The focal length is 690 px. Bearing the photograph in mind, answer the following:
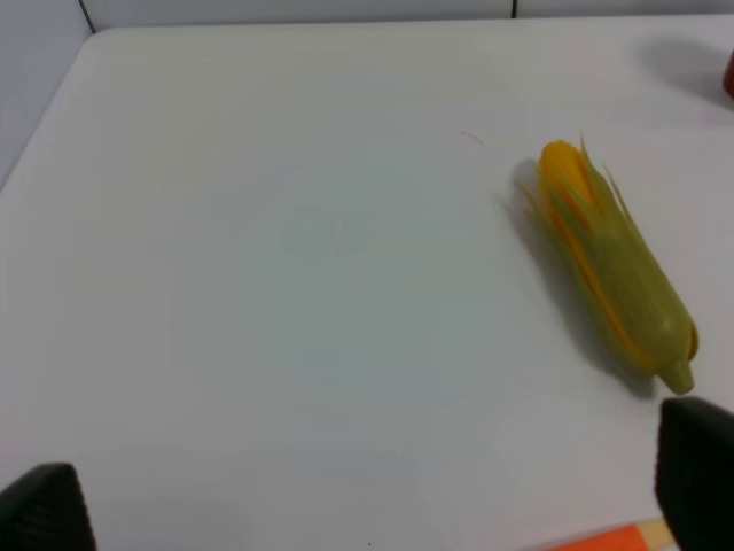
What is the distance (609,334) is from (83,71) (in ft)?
1.664

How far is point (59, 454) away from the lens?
38.9 centimetres

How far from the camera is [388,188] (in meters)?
0.522

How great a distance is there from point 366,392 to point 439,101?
0.288 meters

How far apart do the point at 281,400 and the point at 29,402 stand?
147 mm

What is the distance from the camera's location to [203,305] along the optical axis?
45.4 cm

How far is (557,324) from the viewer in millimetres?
438

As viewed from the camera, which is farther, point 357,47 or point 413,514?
point 357,47

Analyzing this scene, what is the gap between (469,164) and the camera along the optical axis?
0.537m

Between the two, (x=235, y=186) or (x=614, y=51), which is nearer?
(x=235, y=186)

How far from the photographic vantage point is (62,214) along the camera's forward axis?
20.19 inches

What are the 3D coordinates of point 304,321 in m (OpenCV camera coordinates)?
(-0.044, 0.027, 0.443)

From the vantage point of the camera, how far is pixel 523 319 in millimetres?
441

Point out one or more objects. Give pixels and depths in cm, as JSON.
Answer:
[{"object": "corn cob", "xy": [614, 270], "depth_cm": 41.5}]

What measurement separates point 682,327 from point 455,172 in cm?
21.4

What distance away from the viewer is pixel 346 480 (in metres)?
0.375

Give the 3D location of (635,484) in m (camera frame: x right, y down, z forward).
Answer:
(0.138, 0.108, 0.369)

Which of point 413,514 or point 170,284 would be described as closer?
point 413,514
